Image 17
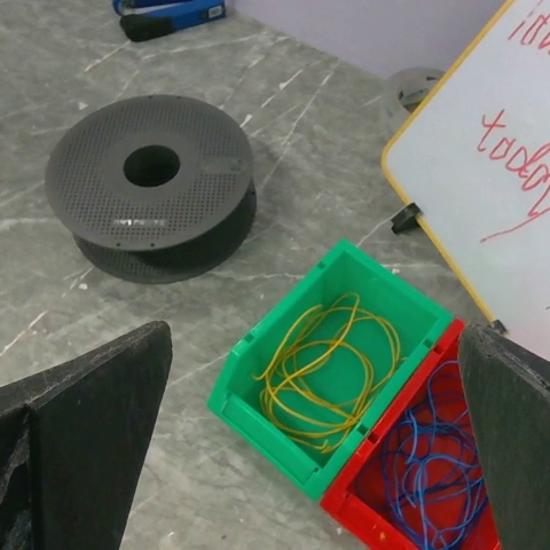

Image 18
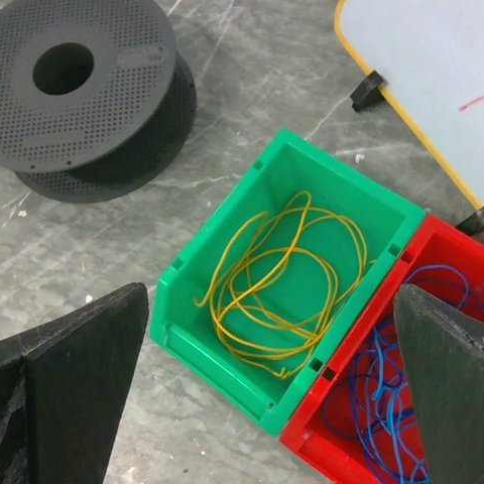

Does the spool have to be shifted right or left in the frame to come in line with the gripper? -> right
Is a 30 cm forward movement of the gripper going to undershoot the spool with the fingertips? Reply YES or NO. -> NO
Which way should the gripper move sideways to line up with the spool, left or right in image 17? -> left
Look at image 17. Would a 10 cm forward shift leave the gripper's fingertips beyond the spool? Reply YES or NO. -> NO
